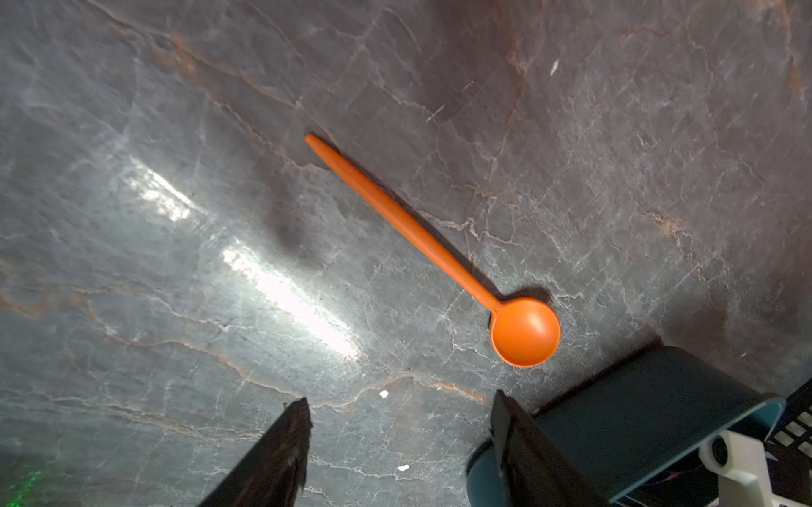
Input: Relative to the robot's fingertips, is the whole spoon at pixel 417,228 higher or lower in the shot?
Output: higher
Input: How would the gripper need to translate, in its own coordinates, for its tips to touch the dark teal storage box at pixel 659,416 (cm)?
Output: 17.7 cm to the right; 9.6 cm down; 6.5 cm forward
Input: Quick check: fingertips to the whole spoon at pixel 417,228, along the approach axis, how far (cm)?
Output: 5.9 cm
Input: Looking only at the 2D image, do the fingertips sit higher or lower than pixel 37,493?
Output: higher
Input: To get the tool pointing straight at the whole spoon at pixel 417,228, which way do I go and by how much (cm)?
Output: 0.7 cm to the right; 3.8 cm up
